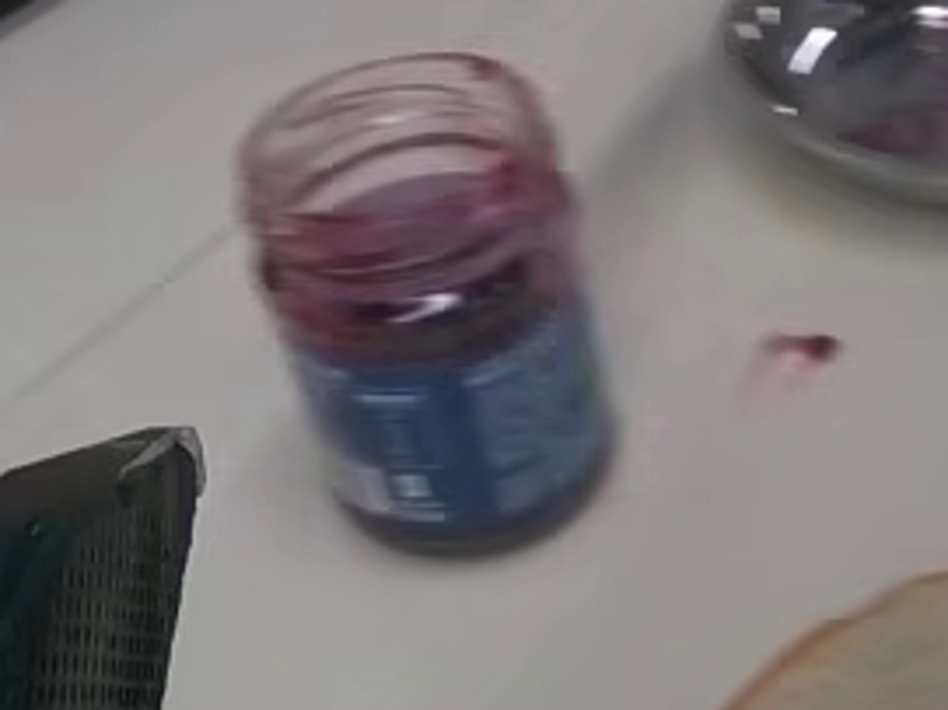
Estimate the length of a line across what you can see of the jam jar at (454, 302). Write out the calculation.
True size ≈ 5.1 cm
Edge pixels: (281, 338), (583, 277)
Size in the image = sqrt((583 - 281)^2 + (338 - 277)^2) = 308 px
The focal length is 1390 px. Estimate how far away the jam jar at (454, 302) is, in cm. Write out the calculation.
Depth = focal length * true size / size in the image = 1390 * 5.1 / 308 = 23.0 cm
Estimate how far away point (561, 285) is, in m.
0.230
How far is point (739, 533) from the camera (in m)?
0.254
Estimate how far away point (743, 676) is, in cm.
23.0
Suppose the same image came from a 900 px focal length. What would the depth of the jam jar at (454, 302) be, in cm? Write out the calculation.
Depth = focal length * true size / size in the image = 900 * 5.1 / 308 = 14.9 cm
